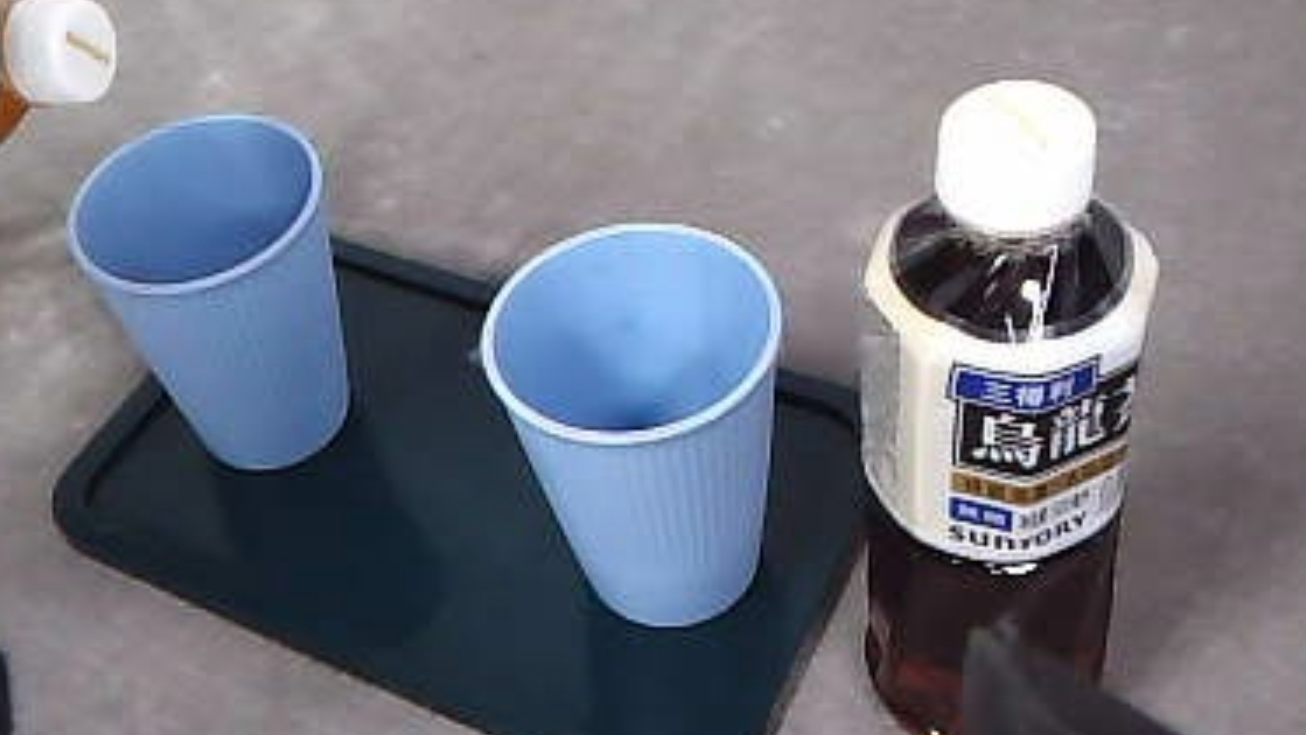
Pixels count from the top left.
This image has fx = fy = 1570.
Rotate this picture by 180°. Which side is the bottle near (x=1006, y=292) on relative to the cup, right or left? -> left
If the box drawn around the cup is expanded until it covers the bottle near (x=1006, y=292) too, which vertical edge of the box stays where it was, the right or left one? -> left
